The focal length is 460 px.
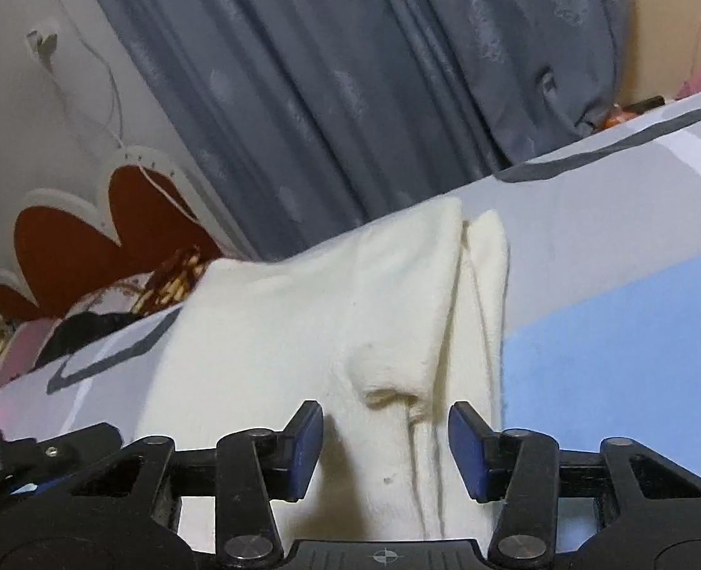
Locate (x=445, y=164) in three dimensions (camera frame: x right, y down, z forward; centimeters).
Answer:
(24.0, -31.0, 114.2)

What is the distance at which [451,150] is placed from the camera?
1.115 metres

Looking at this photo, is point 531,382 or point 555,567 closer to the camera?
point 555,567

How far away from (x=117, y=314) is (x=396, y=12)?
0.957 meters

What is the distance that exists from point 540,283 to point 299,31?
962 millimetres

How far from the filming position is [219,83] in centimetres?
102.7

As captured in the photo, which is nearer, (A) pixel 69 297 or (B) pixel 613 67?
(B) pixel 613 67

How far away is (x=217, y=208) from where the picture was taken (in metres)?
1.309

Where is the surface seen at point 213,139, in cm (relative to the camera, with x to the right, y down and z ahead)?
(-36.4, -38.2, 114.4)

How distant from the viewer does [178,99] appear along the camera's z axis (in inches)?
42.60

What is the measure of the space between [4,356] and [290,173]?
1165 millimetres

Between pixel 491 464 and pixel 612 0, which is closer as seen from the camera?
pixel 491 464

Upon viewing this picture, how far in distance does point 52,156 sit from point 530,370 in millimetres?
1631

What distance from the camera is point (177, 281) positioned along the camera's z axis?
122.6 cm

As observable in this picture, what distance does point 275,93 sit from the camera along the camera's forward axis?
1036 mm

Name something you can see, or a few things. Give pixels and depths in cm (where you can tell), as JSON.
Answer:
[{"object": "small cream-white garment", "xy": [323, 318]}, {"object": "red-and-white headboard", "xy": [74, 243], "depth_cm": 143.0}, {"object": "patterned bedsheet", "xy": [667, 337], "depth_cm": 16.9}]

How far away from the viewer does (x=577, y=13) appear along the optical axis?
79.1 cm

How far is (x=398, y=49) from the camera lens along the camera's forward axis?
995 millimetres
